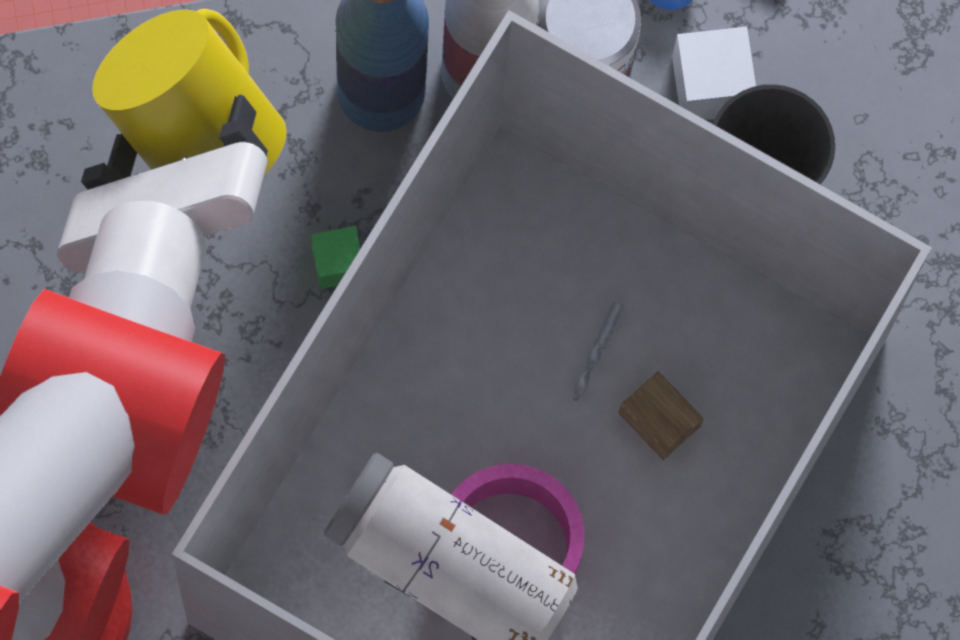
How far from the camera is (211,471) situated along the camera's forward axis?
8.567 feet

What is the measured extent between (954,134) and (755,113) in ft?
0.531

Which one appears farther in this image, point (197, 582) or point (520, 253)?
point (520, 253)

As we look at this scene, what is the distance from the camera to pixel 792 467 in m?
2.620

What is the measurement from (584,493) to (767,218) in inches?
8.83

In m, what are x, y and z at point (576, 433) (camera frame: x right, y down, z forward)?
(0.064, 0.075, 2.622)

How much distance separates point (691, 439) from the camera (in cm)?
262.3

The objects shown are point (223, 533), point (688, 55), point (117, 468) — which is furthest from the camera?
point (688, 55)

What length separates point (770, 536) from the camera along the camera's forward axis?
2547 mm

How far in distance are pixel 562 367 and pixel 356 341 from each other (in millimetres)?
145

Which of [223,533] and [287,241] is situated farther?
[287,241]

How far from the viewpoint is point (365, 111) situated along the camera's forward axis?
103.92 inches

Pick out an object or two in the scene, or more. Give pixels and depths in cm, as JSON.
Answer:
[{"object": "block", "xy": [660, 415], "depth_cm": 260.0}]

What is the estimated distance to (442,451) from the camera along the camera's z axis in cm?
261.6

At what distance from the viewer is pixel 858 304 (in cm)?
259.6

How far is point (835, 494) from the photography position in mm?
2619

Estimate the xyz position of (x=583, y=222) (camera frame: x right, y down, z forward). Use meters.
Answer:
(0.069, -0.065, 2.660)

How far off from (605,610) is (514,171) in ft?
0.999
